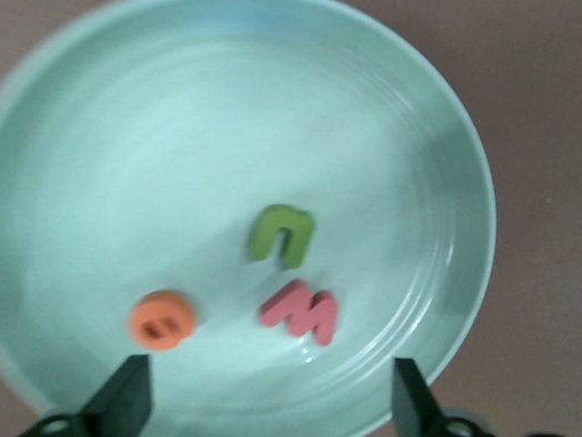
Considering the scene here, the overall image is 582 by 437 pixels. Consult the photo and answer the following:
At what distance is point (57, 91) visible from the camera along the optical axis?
0.146m

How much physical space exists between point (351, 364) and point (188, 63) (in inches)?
6.01

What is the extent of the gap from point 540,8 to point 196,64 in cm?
14.1

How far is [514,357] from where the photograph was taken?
9.09 inches

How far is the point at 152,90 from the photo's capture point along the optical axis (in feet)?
0.518

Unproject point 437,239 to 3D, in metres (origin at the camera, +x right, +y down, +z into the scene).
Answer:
(0.064, 0.009, 0.188)

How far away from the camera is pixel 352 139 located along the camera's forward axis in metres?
0.174

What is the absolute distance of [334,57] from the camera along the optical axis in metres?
0.155

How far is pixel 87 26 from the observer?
0.426 feet

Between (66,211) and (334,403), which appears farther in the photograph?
(334,403)

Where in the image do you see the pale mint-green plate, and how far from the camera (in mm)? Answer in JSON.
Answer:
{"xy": [414, 120], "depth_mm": 167}

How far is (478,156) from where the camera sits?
16.2 centimetres

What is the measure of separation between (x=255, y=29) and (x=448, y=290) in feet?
0.445

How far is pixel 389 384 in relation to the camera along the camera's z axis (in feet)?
0.685

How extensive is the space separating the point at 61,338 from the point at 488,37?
215mm

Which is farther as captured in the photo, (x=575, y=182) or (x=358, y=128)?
(x=575, y=182)

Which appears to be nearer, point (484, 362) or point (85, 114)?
point (85, 114)

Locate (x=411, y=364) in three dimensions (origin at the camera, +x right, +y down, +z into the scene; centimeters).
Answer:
(3.9, 4.7, 14.0)
